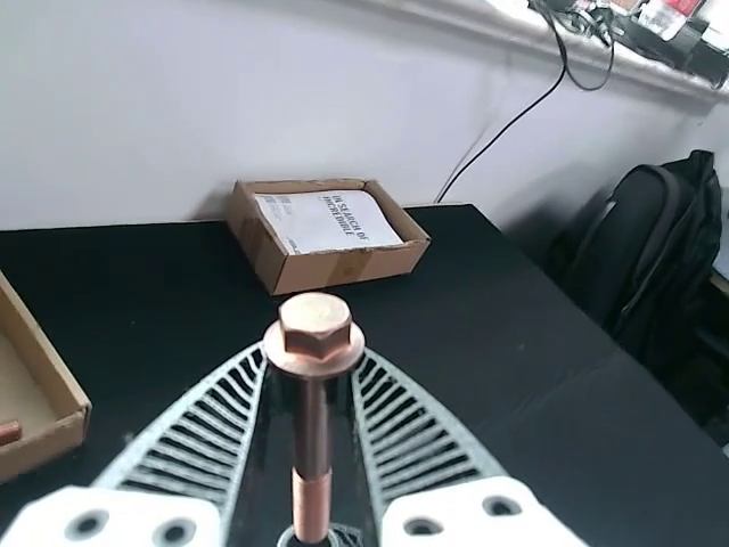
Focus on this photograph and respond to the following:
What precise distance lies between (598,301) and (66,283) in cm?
75.5

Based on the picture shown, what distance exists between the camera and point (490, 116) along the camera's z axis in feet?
2.244

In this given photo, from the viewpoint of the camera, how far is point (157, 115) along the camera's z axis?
1.391ft

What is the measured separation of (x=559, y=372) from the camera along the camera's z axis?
1.919 feet

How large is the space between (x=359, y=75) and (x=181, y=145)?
185mm

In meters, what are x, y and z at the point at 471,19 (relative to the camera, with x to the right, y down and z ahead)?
(0.117, -0.248, 0.524)

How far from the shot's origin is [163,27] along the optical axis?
0.379 m

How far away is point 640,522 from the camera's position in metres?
0.463

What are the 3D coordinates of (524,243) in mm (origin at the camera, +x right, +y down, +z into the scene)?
(342, -46, 1043)

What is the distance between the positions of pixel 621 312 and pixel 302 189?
613 millimetres

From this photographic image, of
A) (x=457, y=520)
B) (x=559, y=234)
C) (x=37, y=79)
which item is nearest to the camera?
(x=457, y=520)

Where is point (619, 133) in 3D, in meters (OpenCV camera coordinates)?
(0.479, -0.240, 0.943)

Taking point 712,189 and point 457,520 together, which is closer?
point 457,520

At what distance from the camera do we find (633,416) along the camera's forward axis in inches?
22.84

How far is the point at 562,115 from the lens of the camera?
78.9 centimetres

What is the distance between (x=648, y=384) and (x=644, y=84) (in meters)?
0.515

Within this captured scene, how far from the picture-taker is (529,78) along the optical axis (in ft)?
2.210

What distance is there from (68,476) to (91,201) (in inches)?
9.34

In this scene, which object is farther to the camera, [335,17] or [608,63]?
[608,63]

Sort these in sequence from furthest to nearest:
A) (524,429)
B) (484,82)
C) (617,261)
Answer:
(617,261), (484,82), (524,429)

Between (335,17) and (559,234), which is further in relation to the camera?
(559,234)

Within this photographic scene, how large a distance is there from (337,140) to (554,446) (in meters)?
0.373

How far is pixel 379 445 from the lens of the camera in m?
0.091
